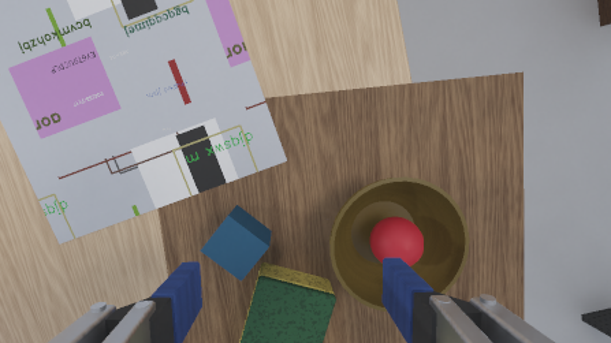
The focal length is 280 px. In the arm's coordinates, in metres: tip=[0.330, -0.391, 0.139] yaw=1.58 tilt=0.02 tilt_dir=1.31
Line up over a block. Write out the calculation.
Block: at (238, 242)
Going straight down, the gripper lands at: (288, 224)
Error right in the picture ≈ -0.037 m
Error up in the picture ≈ -0.002 m
Picture right, in the arm's axes = (cos(yaw), sin(yaw)) = (cos(1.58), sin(1.58)) = (-0.009, 1.000)
Picture up, in the arm's axes = (-sin(yaw), cos(yaw)) = (-1.000, -0.009)
Move = error right × picture right + error up × picture up = -0.037 × (-0.009, 1.000) + (-0.002) × (-1.000, -0.009) = (0.002, -0.037) m
New position = tip + move = (0.330, -0.391) + (0.002, -0.037) = (0.332, -0.428) m
Length of the move = √(0.002² + (-0.037)²) = 0.037 m
Lined up already (within 0.02 m)? 0.037 ≥ 0.02, so no
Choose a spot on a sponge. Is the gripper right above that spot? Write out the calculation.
Sponge: at (282, 334)
Going straight down, the gripper lands at: (288, 224)
Error right in the picture ≈ -0.008 m
Error up in the picture ≈ -0.079 m
Picture right, in the arm's axes = (cos(yaw), sin(yaw)) = (cos(1.58), sin(1.58)) = (-0.009, 1.000)
Picture up, in the arm's axes = (-sin(yaw), cos(yaw)) = (-1.000, -0.009)
Move = error right × picture right + error up × picture up = -0.008 × (-0.009, 1.000) + (-0.079) × (-1.000, -0.009) = (0.079, -0.007) m
New position = tip + move = (0.330, -0.391) + (0.079, -0.007) = (0.409, -0.398) m
Length of the move = √(0.079² + (-0.007)²) = 0.079 m
Lined up (within 0.02 m)? 0.079 ≥ 0.02, so no
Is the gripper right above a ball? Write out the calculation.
Ball: at (397, 241)
Going straight down, the gripper lands at: (288, 224)
Error right in the picture ≈ 0.078 m
Error up in the picture ≈ -0.003 m
Picture right, in the arm's axes = (cos(yaw), sin(yaw)) = (cos(1.58), sin(1.58)) = (-0.009, 1.000)
Picture up, in the arm's axes = (-sin(yaw), cos(yaw)) = (-1.000, -0.009)
Move = error right × picture right + error up × picture up = 0.078 × (-0.009, 1.000) + (-0.003) × (-1.000, -0.009) = (0.002, 0.078) m
New position = tip + move = (0.330, -0.391) + (0.002, 0.078) = (0.332, -0.313) m
Length of the move = √(0.002² + 0.078²) = 0.078 m
Lined up (within 0.02 m)? 0.078 ≥ 0.02, so no
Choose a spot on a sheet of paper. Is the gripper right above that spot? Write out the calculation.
Sheet of paper: at (107, 60)
Going straight down, the gripper lands at: (288, 224)
Error right in the picture ≈ -0.143 m
Error up in the picture ≈ 0.139 m
Picture right, in the arm's axes = (cos(yaw), sin(yaw)) = (cos(1.58), sin(1.58)) = (-0.009, 1.000)
Picture up, in the arm's axes = (-sin(yaw), cos(yaw)) = (-1.000, -0.009)
Move = error right × picture right + error up × picture up = -0.143 × (-0.009, 1.000) + 0.139 × (-1.000, -0.009) = (-0.138, -0.144) m
New position = tip + move = (0.330, -0.391) + (-0.138, -0.144) = (0.192, -0.535) m
Length of the move = √((-0.138)² + (-0.144)²) = 0.199 m
Lined up (within 0.02 m)? 0.199 ≥ 0.02, so no
